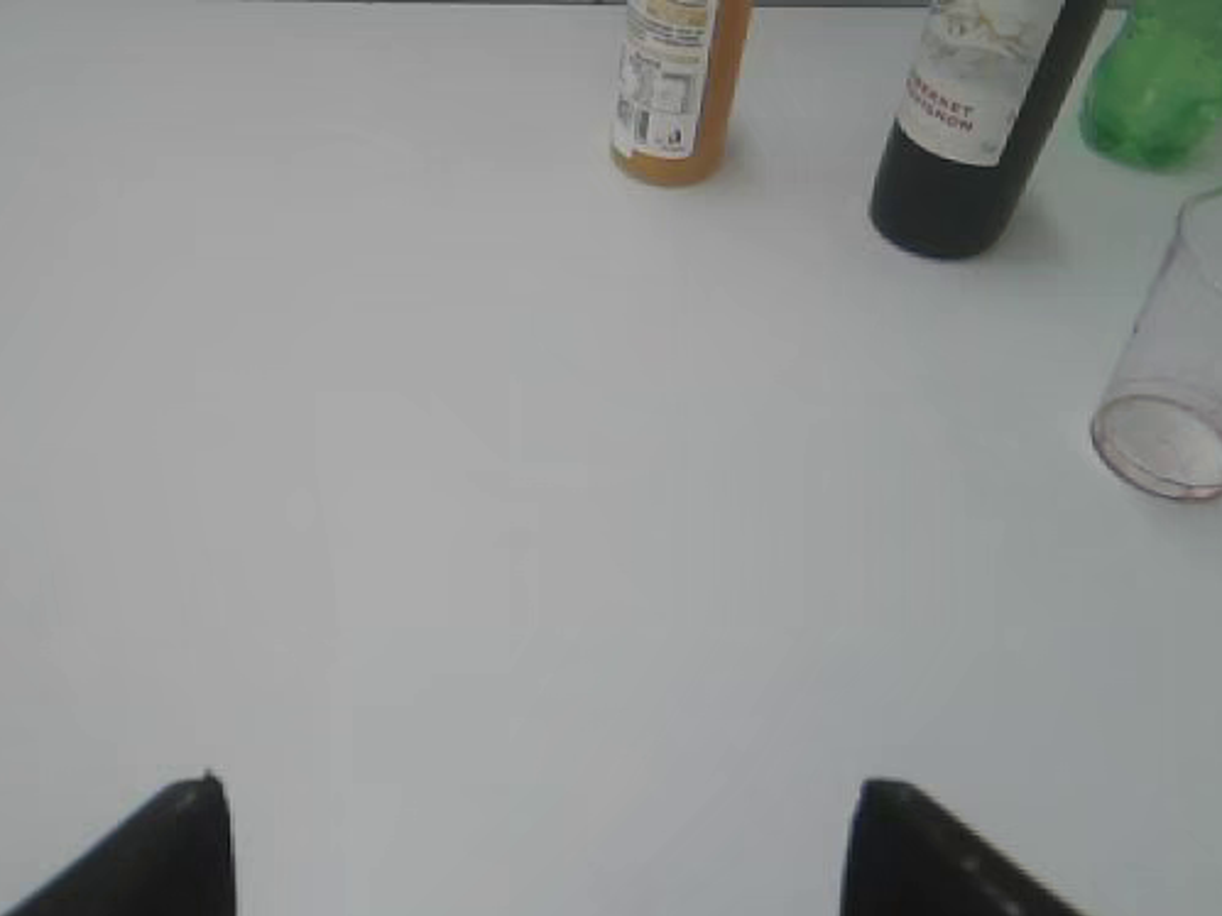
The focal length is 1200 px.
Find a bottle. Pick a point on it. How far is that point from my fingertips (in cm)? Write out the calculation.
Where the fingertips would meet: pixel (537, 878), depth ≈ 12.0 cm
Bottle: pixel (995, 62), depth ≈ 44.4 cm
Ahead = object depth − fingertip depth = 44.4 − 12.0 = 32.4 cm
Right of the fingertips ≈ 17.3 cm
Down from the fingertips ≈ -21.2 cm
Total distance = √(ahead² + right² + down²) = √(32.4² + 17.3² + (-21.2)²) = 42.4 cm
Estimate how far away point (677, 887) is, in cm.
33.6
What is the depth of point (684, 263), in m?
0.520
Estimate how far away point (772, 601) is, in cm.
40.1
